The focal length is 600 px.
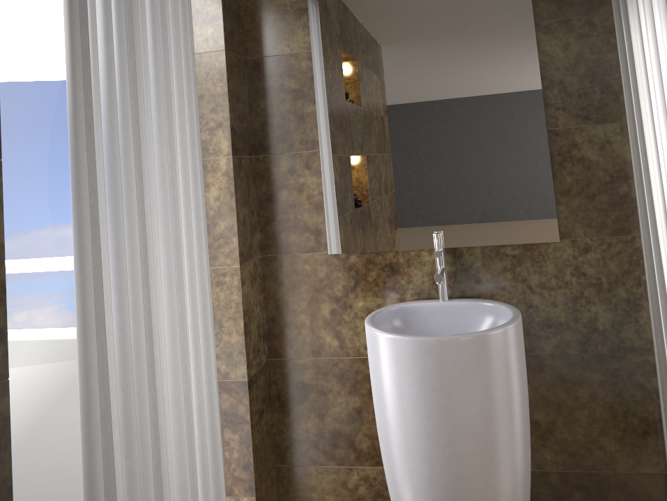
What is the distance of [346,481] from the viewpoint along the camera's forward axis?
227 centimetres

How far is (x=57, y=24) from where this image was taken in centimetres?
195

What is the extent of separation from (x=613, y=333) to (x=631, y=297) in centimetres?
12

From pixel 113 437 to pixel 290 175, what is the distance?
1094 millimetres

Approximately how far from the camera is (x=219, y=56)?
6.35ft

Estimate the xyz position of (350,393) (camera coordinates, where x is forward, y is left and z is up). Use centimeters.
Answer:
(222, -6, -47)

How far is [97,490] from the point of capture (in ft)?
4.00

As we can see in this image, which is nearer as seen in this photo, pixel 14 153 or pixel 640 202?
pixel 640 202

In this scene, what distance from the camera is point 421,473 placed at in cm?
176

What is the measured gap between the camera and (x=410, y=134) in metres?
2.02

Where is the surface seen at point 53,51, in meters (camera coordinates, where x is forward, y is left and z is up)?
(1.96, 0.96, 0.66)

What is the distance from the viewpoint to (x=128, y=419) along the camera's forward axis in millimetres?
1311

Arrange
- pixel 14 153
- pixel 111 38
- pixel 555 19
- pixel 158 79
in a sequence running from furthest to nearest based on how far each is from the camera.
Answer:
pixel 14 153 → pixel 555 19 → pixel 158 79 → pixel 111 38

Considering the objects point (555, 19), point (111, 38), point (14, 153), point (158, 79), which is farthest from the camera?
point (14, 153)

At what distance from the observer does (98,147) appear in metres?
1.21

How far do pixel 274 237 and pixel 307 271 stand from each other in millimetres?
169

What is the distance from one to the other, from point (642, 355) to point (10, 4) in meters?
2.37

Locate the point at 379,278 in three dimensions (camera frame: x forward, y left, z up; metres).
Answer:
(2.14, -0.16, -0.09)

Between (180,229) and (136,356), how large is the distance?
34 centimetres

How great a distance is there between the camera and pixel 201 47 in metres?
1.94

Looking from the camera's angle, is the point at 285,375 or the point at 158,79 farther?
the point at 285,375

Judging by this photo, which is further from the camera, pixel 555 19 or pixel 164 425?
pixel 555 19

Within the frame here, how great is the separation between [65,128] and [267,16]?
31.3 inches
